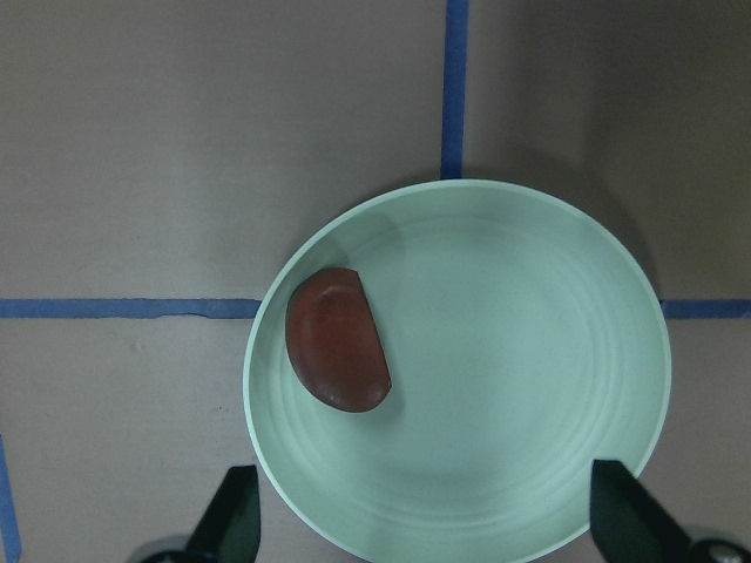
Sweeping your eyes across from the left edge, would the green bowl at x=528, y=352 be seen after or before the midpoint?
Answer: after
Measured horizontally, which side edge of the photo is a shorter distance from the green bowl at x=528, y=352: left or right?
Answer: right
